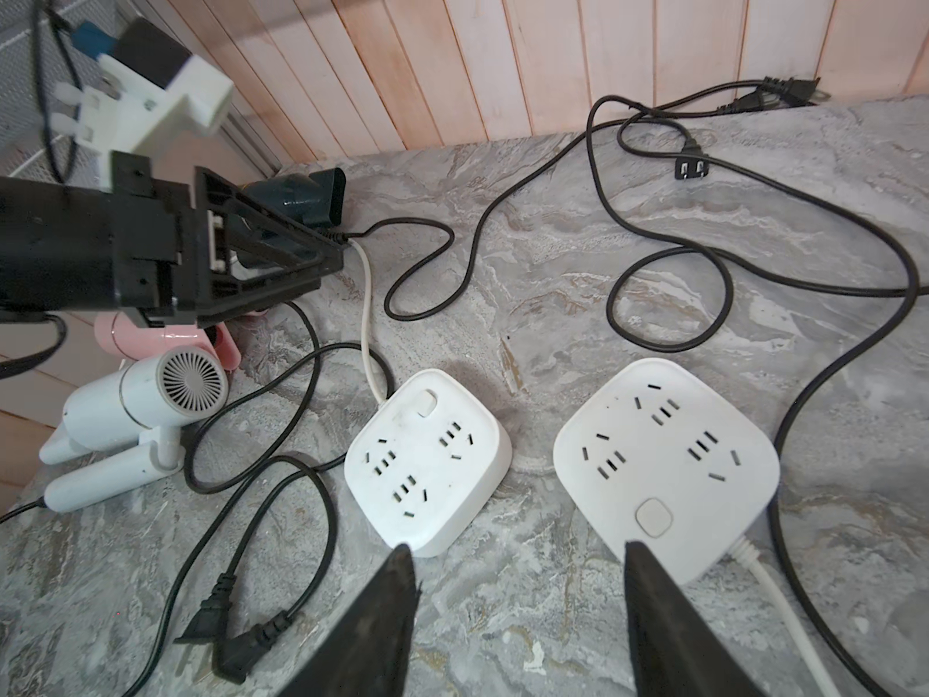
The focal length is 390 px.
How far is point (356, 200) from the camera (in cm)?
51.8
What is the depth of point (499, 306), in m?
0.346
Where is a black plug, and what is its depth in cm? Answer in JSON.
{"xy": [237, 654], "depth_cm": 23.9}
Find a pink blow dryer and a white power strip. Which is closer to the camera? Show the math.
Pink blow dryer: at (128, 342), depth ≈ 39.8 cm
White power strip: at (426, 463), depth ≈ 25.4 cm
Compare the depths: 25.4 < 39.8
Answer: white power strip
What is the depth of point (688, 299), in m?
0.292
